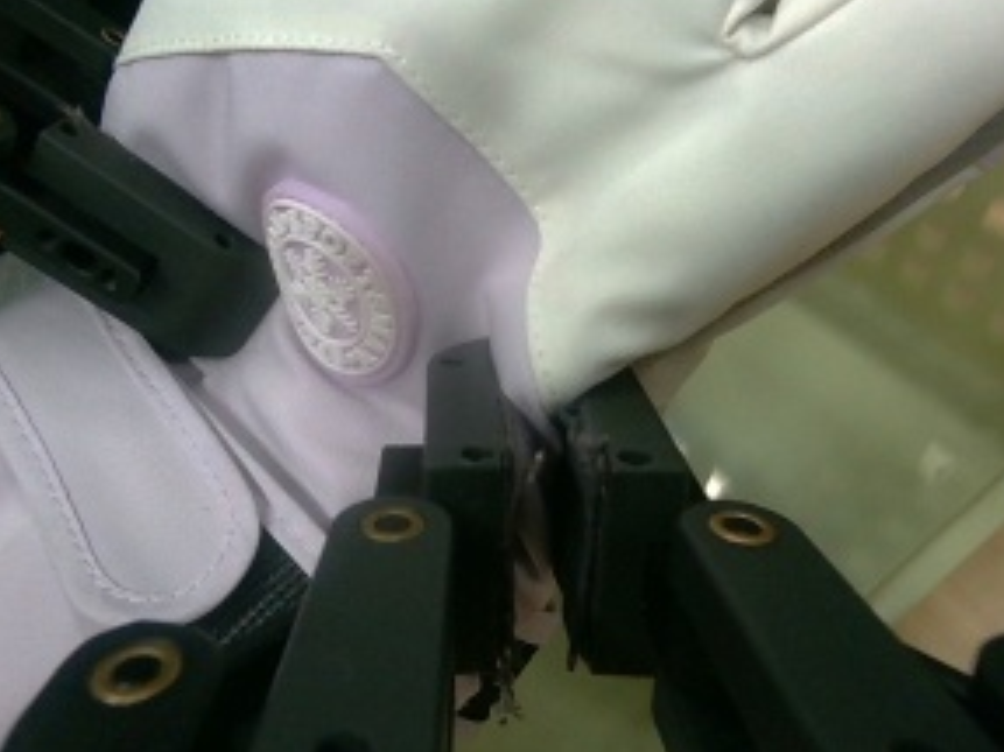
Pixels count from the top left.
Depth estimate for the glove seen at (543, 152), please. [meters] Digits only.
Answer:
0.090
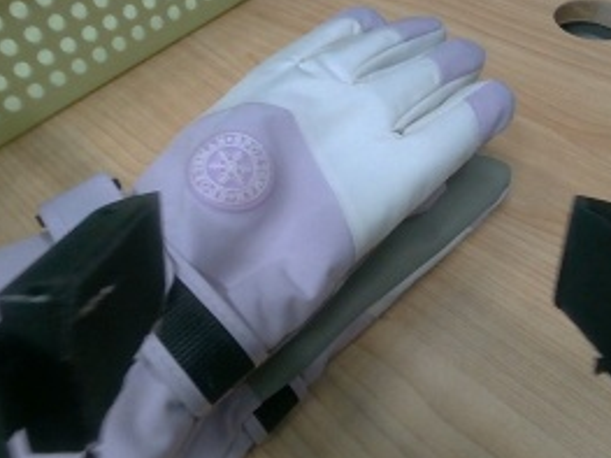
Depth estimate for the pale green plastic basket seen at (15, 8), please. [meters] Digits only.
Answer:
0.268
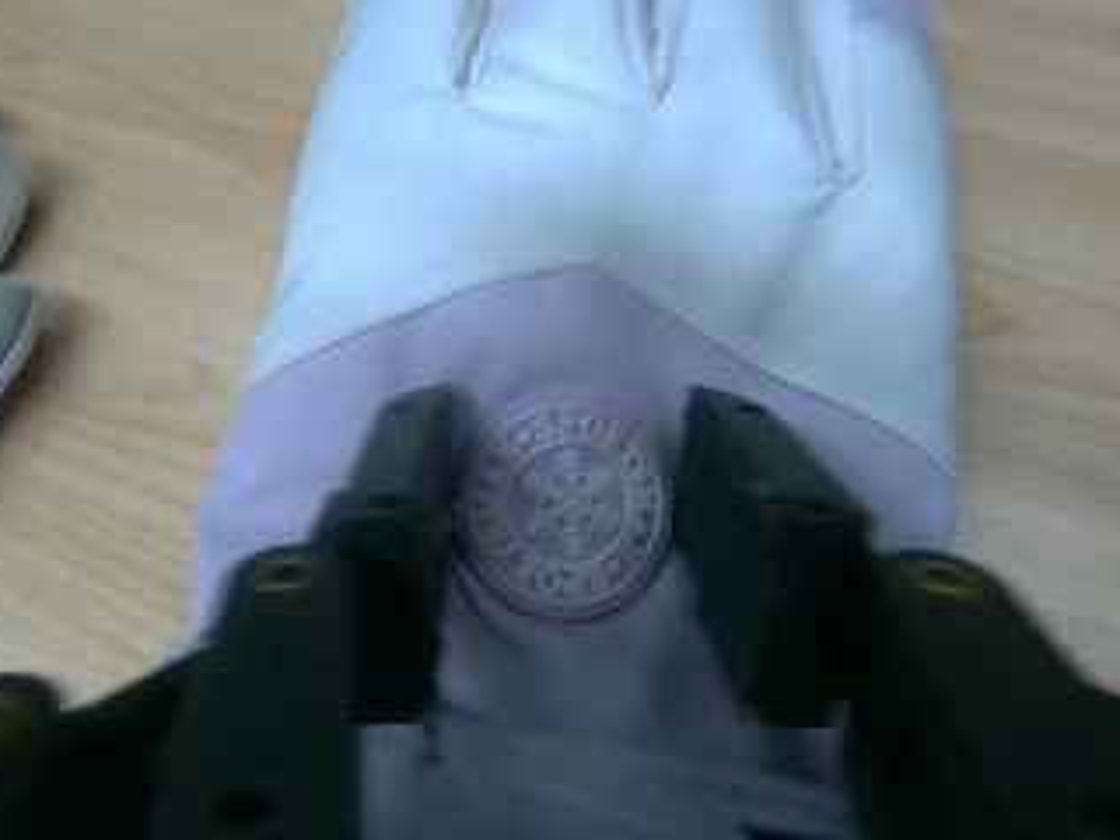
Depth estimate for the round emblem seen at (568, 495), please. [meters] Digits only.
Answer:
0.090
